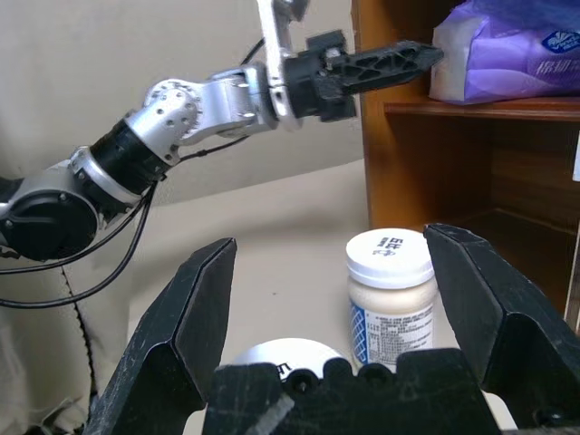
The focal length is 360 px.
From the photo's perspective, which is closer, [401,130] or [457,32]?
[457,32]

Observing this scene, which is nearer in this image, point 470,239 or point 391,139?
point 470,239

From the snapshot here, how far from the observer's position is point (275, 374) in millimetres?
61

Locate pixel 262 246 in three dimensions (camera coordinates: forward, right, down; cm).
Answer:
(43.3, -2.9, 3.5)

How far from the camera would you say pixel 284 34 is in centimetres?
30.0

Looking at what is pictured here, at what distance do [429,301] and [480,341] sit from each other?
5.68 inches

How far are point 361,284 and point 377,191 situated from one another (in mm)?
177

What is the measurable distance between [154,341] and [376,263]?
0.520 feet

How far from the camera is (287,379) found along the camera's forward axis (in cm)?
6.1

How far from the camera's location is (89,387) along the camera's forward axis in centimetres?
94.1

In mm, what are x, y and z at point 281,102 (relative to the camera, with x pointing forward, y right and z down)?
(290, -4, -92)

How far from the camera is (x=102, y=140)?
0.984 ft

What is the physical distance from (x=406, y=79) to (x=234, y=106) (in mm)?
137

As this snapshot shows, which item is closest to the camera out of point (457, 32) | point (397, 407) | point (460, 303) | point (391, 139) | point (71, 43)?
point (397, 407)

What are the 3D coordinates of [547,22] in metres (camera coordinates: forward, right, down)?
(0.222, 0.162, -0.121)

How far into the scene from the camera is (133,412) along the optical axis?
0.197 ft

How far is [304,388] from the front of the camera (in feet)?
0.20

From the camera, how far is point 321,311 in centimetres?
30.1

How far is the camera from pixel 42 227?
0.900 ft

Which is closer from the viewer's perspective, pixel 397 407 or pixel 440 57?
pixel 397 407

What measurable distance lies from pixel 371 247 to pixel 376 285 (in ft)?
0.09

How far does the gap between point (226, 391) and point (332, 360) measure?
0.062 feet

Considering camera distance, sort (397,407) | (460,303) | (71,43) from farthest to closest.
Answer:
(71,43) → (460,303) → (397,407)
